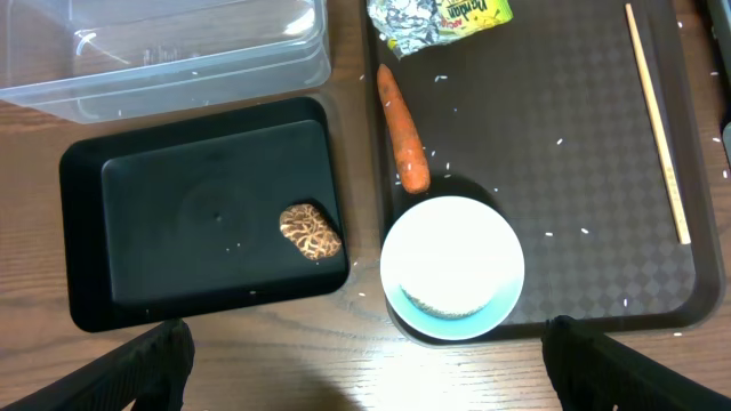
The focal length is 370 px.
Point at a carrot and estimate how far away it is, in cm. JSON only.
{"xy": [412, 166], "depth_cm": 34.3}
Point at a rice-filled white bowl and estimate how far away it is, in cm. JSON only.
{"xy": [452, 266], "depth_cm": 34.6}
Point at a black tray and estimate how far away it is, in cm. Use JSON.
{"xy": [178, 190], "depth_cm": 38.8}
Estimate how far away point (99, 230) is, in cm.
38.7
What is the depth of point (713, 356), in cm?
33.0
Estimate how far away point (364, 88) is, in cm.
38.4
